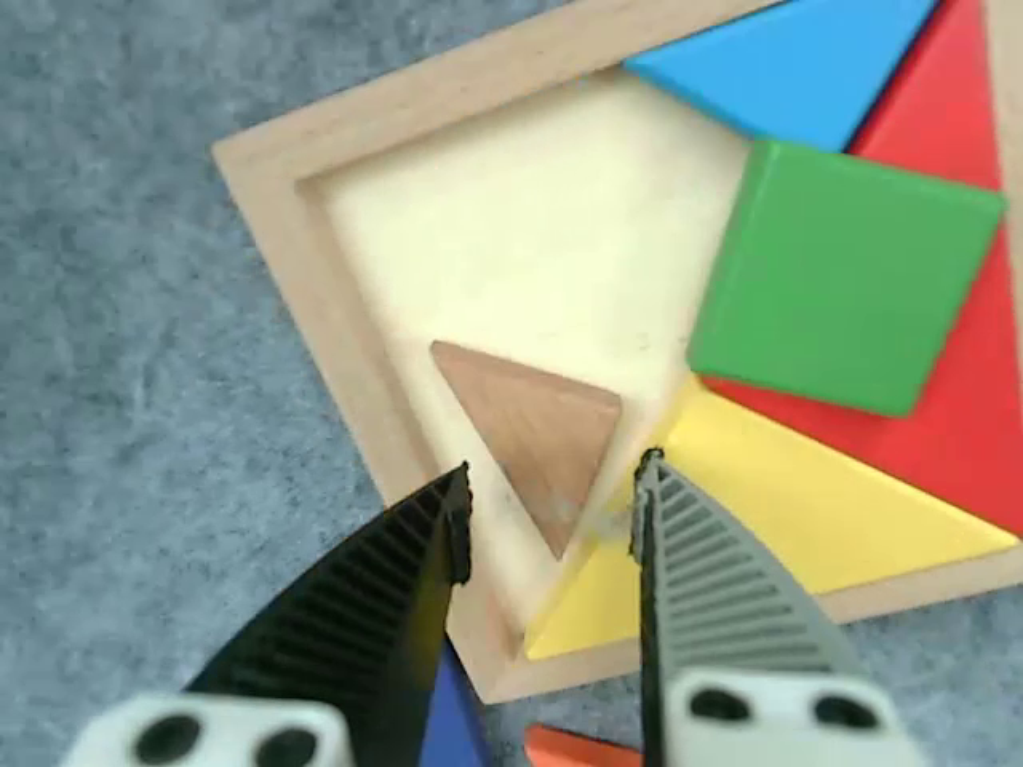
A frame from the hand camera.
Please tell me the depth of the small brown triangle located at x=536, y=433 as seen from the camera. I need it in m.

The camera is 0.130 metres from the small brown triangle located at x=536, y=433.

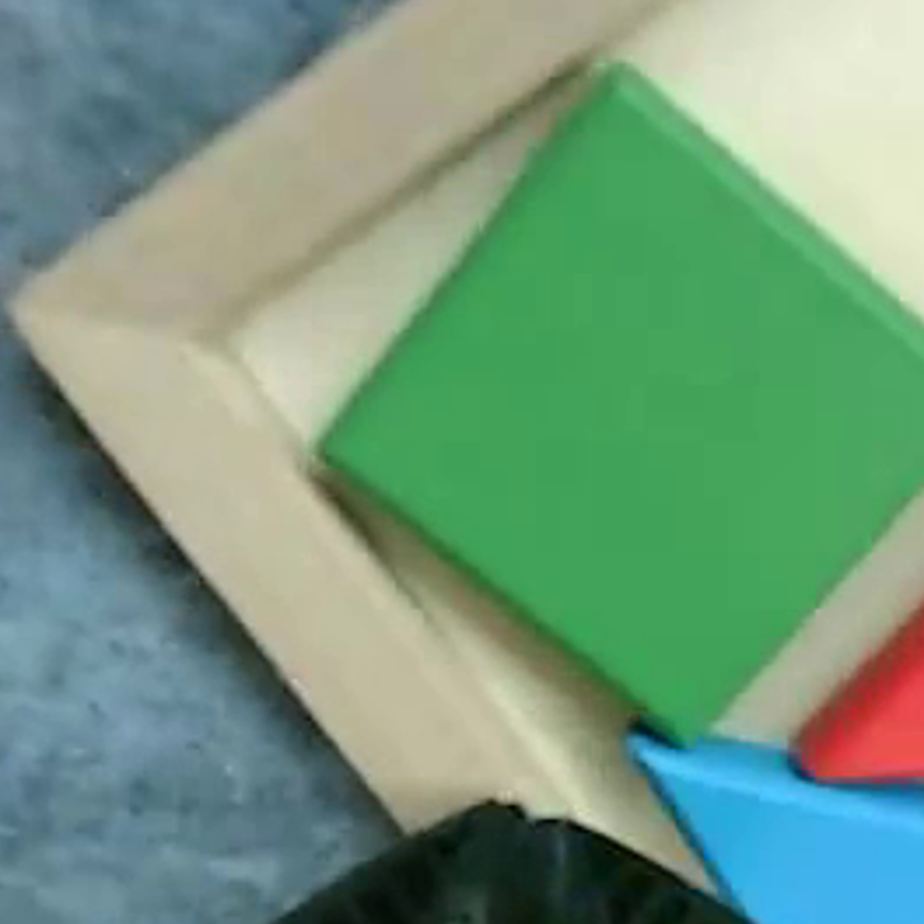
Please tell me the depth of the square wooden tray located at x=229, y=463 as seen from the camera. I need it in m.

The camera is 0.115 metres from the square wooden tray located at x=229, y=463.

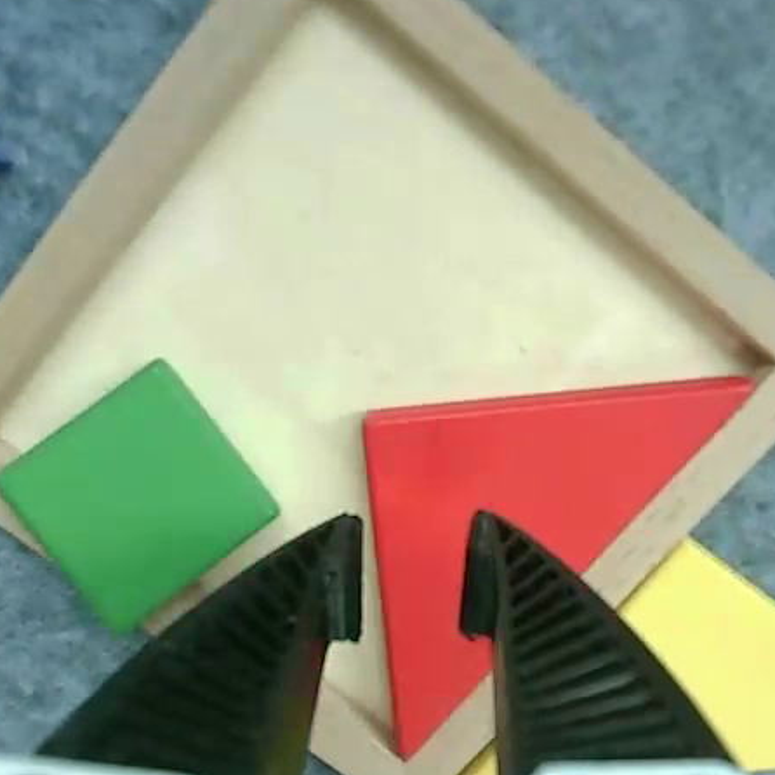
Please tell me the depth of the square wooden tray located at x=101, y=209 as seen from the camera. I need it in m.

The camera is 0.134 metres from the square wooden tray located at x=101, y=209.

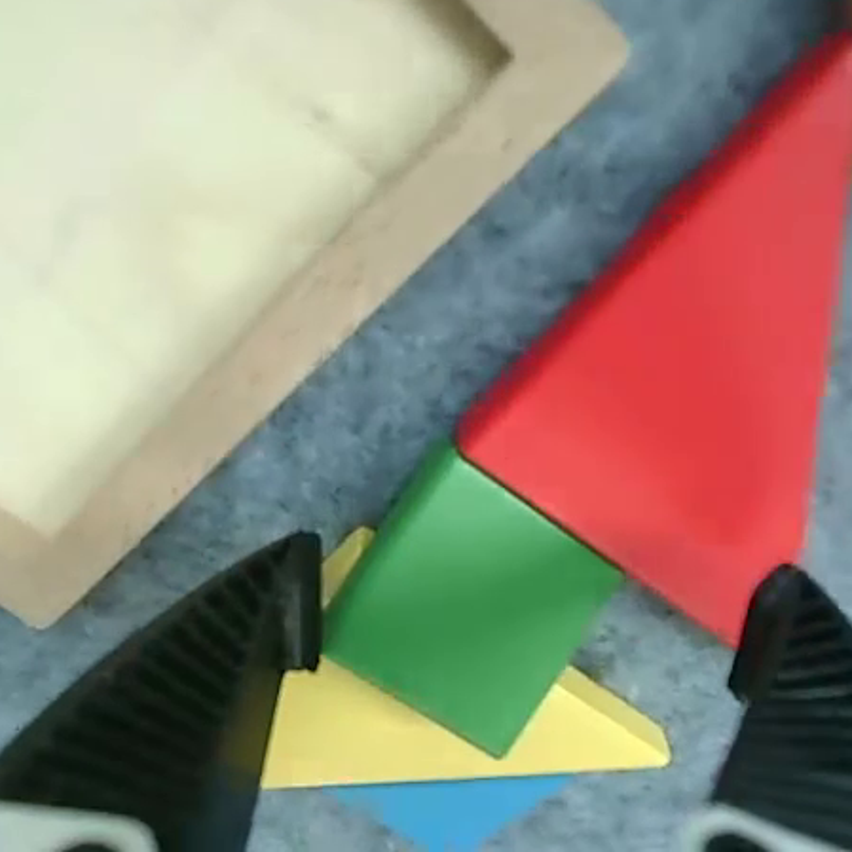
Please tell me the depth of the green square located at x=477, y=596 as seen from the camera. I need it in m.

The camera is 0.123 metres from the green square located at x=477, y=596.

